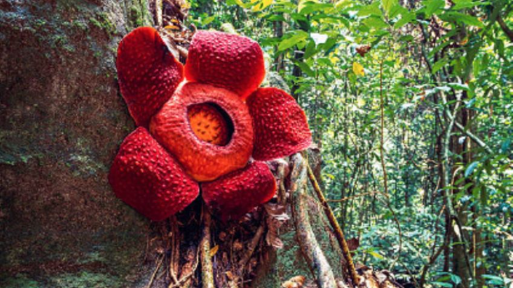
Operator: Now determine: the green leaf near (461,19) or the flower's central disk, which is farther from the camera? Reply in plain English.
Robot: From the camera's viewpoint, the farther of the green leaf near (461,19) and the flower's central disk is the green leaf.
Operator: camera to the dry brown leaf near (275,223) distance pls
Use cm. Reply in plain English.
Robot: Measured from the camera, the dry brown leaf near (275,223) is 171 cm away.
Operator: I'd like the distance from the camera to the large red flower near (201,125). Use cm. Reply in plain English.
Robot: The distance between the lens and the large red flower near (201,125) is 157 cm.
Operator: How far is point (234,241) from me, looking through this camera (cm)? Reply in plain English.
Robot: The range from the camera to point (234,241) is 171 cm.
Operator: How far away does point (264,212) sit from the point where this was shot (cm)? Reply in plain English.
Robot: Point (264,212) lies at roughly 174 cm from the camera.
